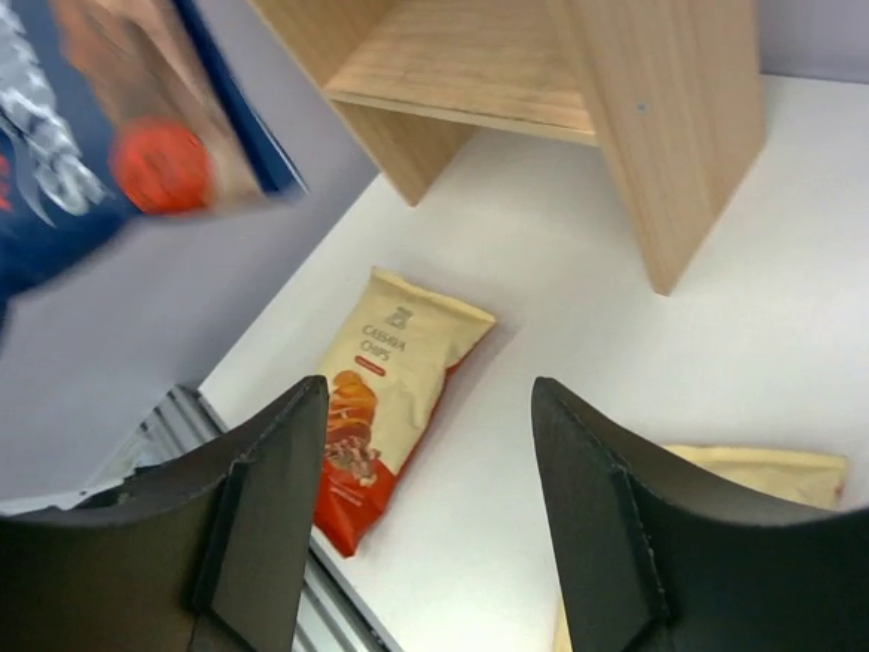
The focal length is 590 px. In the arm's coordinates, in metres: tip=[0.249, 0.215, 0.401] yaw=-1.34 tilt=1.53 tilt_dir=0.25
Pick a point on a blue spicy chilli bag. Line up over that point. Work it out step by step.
Blue spicy chilli bag: at (103, 113)
Going straight down, the gripper lands at: (682, 627)
Offset right in the image ≈ -0.075 m
Offset up in the image ≈ 0.080 m
Image right, in the arm's axes = (cos(yaw), sin(yaw)) = (cos(-1.34), sin(-1.34)) = (0.229, -0.973)
Image up, in the arm's axes = (-sin(yaw), cos(yaw)) = (0.973, 0.229)
Move = offset right * image right + offset up * image up = -0.075 * (0.229, -0.973) + 0.080 * (0.973, 0.229) = (0.061, 0.091) m
Target = tip + move = (0.249, 0.215) + (0.061, 0.091) = (0.310, 0.306) m
Distance to move = sqrt(0.061^2 + 0.091^2) = 0.110 m
Lined up to begin with (within 0.02 m)? 0.110 >= 0.02, so no
